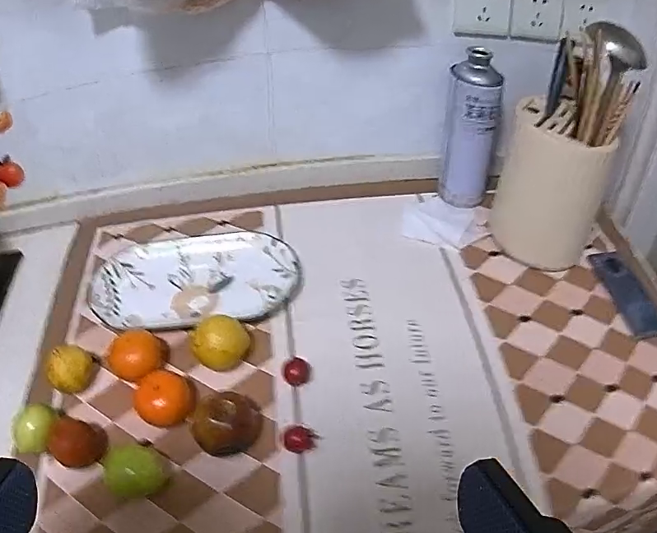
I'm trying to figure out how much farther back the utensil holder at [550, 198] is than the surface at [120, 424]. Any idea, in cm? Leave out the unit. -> 9.4
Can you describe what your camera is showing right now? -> I see a kitchen counter with a brown and cream patterned mat holding assorted fruit, a patterned plate, a metal canister and a container full of utensils, against a white tiled wall.
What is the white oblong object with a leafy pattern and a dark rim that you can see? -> It is a serving plate decorated with leaves.
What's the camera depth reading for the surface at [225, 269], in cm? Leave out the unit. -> 67.0
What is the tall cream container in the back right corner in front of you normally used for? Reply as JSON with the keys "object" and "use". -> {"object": "utensil holder", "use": "keeping chopsticks, ladles and other kitchen utensils upright and within reach"}
